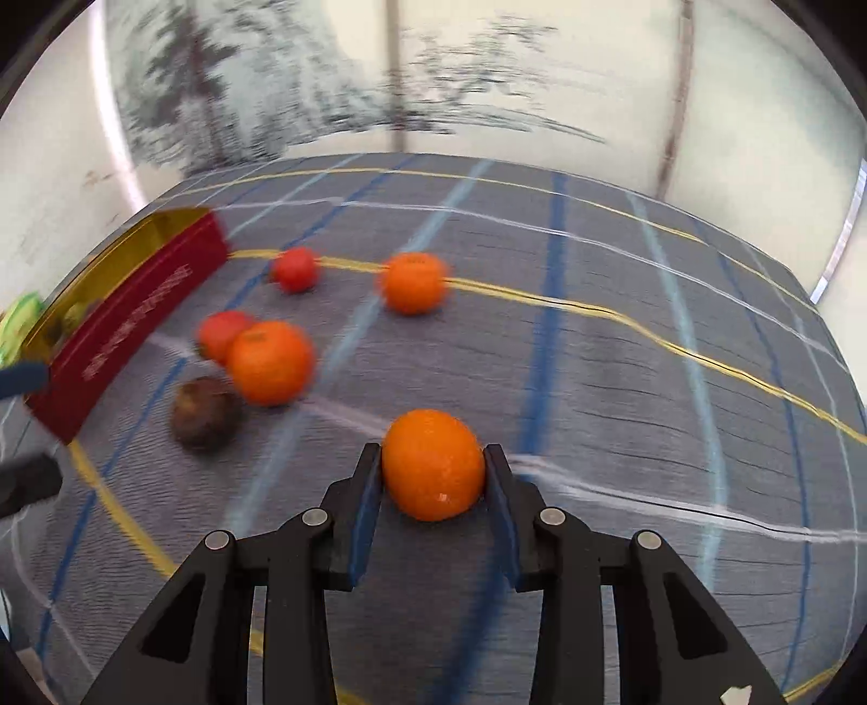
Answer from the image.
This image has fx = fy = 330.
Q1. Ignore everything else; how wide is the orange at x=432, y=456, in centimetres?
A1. 3.3 centimetres

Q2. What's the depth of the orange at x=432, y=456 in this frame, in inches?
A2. 3.9 inches

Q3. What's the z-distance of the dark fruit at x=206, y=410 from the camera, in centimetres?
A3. 12.4 centimetres

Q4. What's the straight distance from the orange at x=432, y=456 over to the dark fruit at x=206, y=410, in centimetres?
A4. 10.4 centimetres

